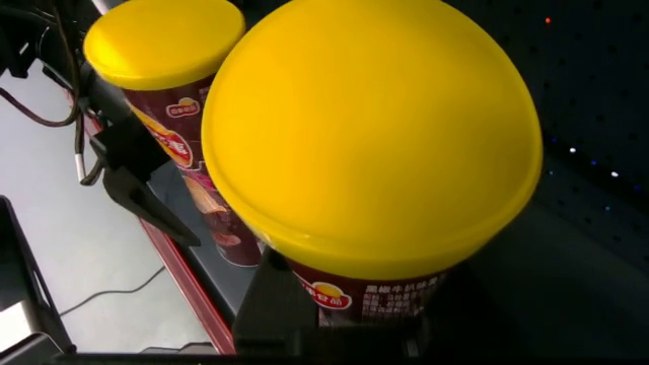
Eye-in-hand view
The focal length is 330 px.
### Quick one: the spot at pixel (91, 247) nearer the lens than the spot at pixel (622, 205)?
no

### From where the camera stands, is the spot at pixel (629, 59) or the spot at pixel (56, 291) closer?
the spot at pixel (629, 59)

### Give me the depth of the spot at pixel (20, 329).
41.0 centimeters

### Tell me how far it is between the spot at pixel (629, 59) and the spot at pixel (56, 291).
168.7 centimeters

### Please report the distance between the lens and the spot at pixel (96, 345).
115.6 centimeters

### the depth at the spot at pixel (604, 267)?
28.8 centimeters

